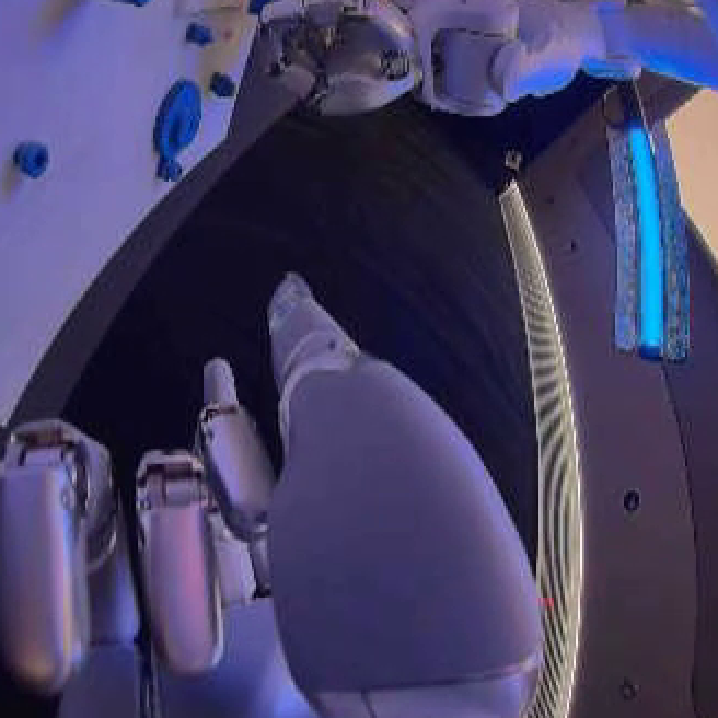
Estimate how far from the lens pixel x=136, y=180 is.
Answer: 20.8 centimeters
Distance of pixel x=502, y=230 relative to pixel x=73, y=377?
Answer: 244.4 centimeters
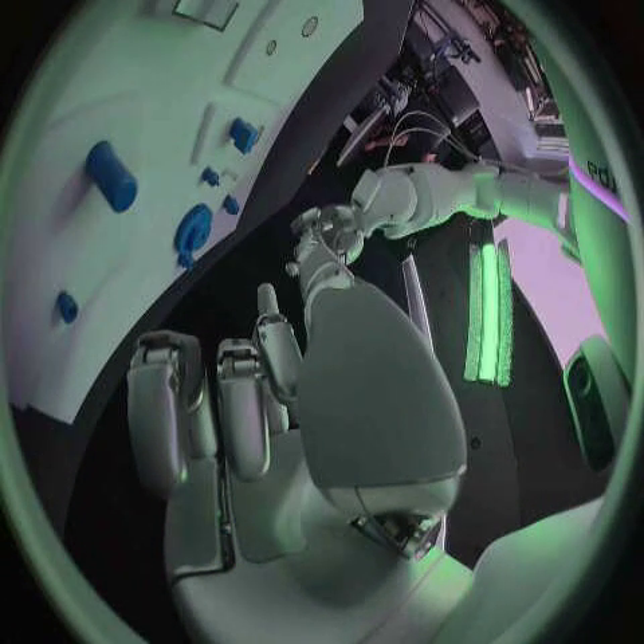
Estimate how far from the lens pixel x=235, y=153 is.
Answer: 17.8 centimeters
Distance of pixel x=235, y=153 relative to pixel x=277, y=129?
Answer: 8.9 centimeters
